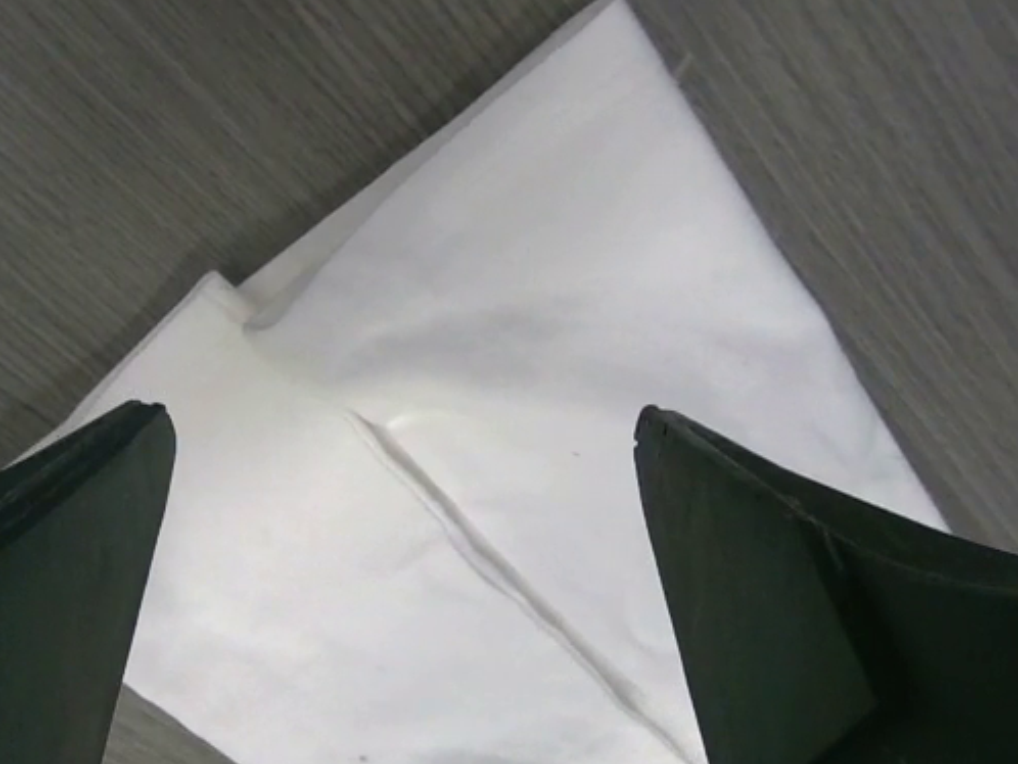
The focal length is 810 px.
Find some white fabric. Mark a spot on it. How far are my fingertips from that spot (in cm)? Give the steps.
Where the fingertips would meet: at (402, 425), depth ≈ 14.9 cm
White fabric: at (403, 609), depth ≈ 26.5 cm
Forward = object depth − fingertip depth = 26.5 − 14.9 = 11.6 cm
Right of the fingertips ≈ -0.2 cm
Down from the fingertips ≈ 7.5 cm
Straight-line distance = √(forward² + right² + down²) = √(11.6² + (-0.2)² + 7.5²) = 13.8 cm
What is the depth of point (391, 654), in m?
0.27
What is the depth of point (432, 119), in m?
0.22
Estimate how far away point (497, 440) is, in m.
0.25
